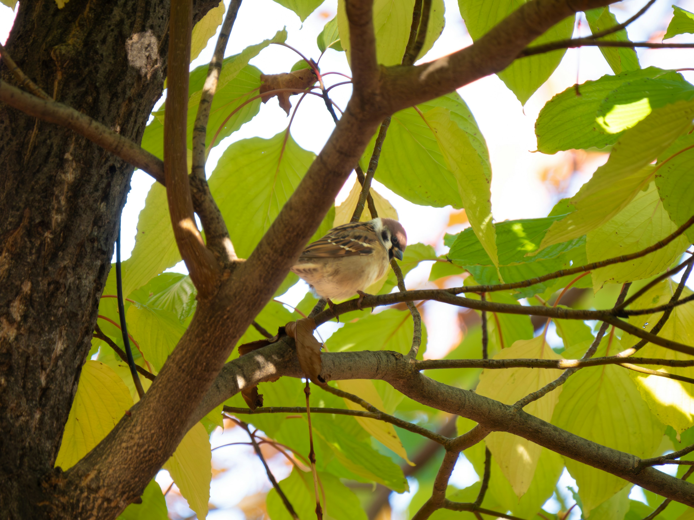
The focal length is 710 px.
the sunlit leaf at (604, 420)_width = 7.4 centimeters.
the yellow leaf at (511, 392) aperture needed = 5.8 centimeters.
the sunlit leaf at (604, 420) real-world length = 11.7 centimeters.
the yellow leaf at (511, 392) actual length = 11.4 centimeters.
distance from camera to the thin branch at (572, 371) = 47.0 centimeters.
straight-line distance the thin branch at (572, 371) to the sunlit leaf at (604, 420) = 6.6 centimeters.
